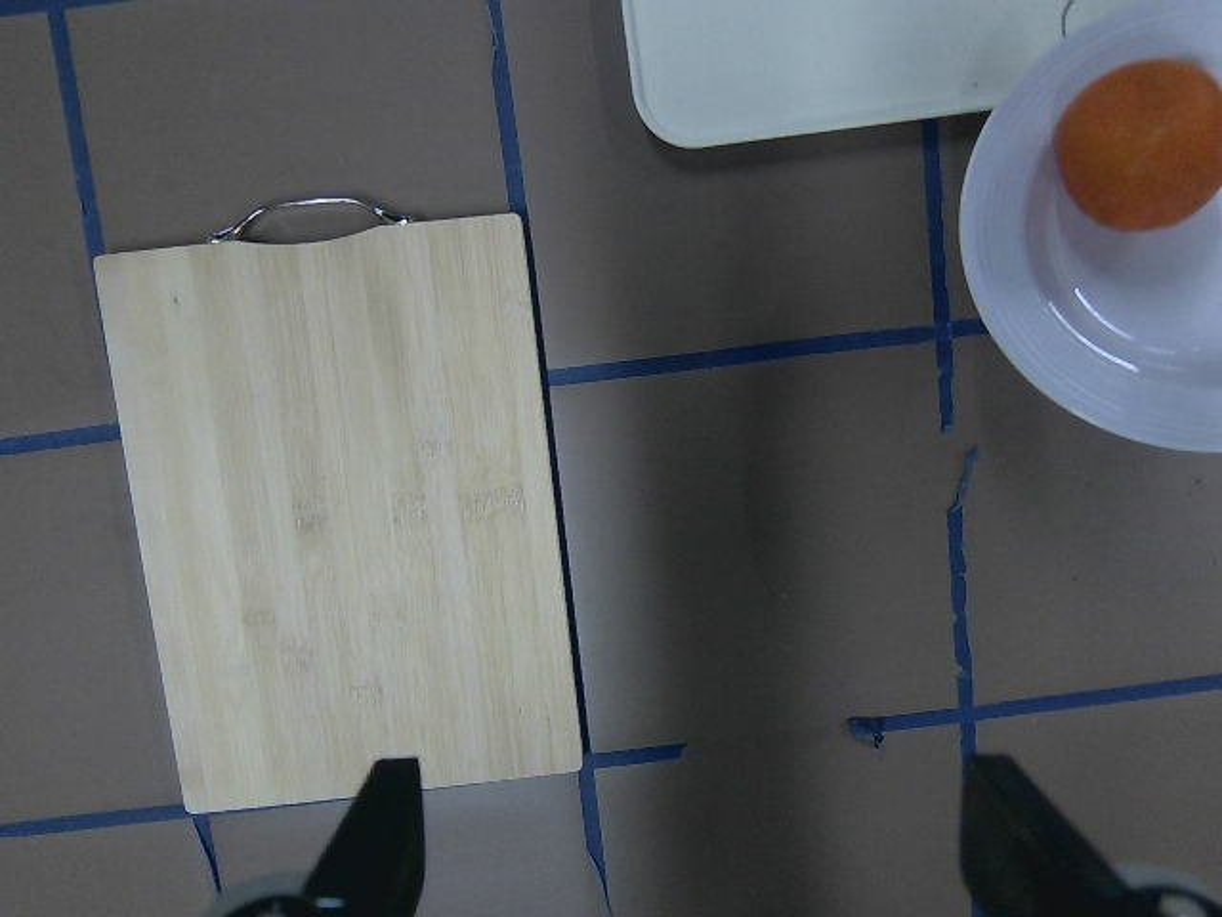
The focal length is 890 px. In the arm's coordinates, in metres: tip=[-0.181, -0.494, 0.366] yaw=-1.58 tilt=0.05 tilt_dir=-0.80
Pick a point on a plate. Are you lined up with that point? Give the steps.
Plate: pixel (1100, 314)
Going straight down, the gripper lands at: (620, 509)
Error right in the picture: about 0.225 m
Error up in the picture: about 0.102 m
Picture right, in the arm's axes = (cos(yaw), sin(yaw)) = (cos(-1.58), sin(-1.58)) = (-0.009, -1.000)
Picture up, in the arm's axes = (-sin(yaw), cos(yaw)) = (1.000, -0.009)
Move = error right * picture right + error up * picture up = 0.225 * (-0.009, -1.000) + 0.102 * (1.000, -0.009) = (0.100, -0.226) m
Target = tip + move = (-0.181, -0.494) + (0.100, -0.226) = (-0.081, -0.720) m
Length of the move = sqrt(0.100^2 + (-0.226)^2) = 0.247 m
Lined up (within 0.02 m)? 0.247 >= 0.02, so no
